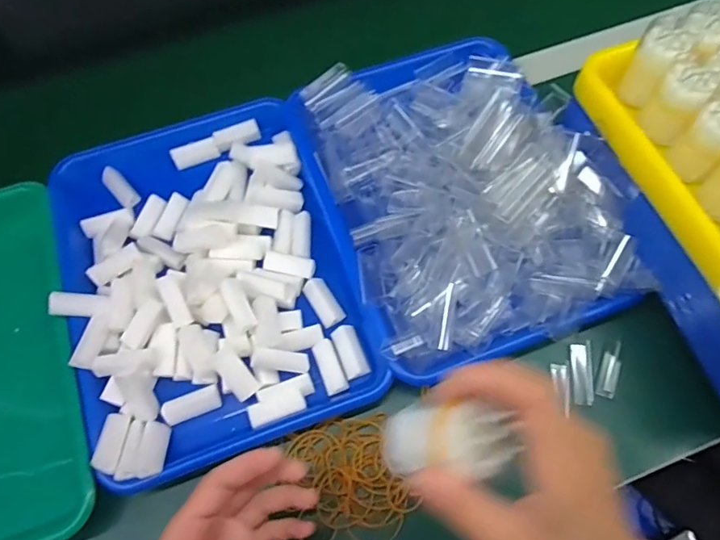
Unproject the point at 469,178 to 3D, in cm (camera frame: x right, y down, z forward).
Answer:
(9.6, -7.9, 43.5)

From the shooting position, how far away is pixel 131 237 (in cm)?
47.9

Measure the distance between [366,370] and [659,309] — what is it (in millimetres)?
268

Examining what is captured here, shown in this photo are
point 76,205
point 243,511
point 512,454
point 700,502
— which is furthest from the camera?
point 700,502

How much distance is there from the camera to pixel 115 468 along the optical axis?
381mm

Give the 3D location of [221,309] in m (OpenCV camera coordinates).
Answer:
(-0.117, 0.034, 0.426)

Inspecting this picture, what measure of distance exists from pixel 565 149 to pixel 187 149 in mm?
367

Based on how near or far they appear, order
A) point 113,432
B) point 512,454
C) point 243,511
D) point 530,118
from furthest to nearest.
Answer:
point 530,118 > point 113,432 > point 243,511 > point 512,454

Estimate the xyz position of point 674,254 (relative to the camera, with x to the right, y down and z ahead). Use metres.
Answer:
(0.250, -0.012, 0.385)

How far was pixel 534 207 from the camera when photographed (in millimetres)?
421

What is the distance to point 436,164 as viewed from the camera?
17.60 inches

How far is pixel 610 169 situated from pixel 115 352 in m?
0.46

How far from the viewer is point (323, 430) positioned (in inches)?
16.23

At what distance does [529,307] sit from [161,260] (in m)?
0.34

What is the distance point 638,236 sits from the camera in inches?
16.18

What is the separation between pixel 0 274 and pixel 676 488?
841 millimetres

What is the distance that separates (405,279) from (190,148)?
0.883ft

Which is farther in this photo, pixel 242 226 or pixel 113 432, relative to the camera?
pixel 242 226

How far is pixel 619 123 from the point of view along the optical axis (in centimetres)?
40.4

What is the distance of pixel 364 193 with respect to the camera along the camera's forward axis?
0.48 meters

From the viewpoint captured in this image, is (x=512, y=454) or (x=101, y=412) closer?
(x=512, y=454)

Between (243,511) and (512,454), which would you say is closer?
(512,454)

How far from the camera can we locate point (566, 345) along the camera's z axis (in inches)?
17.00
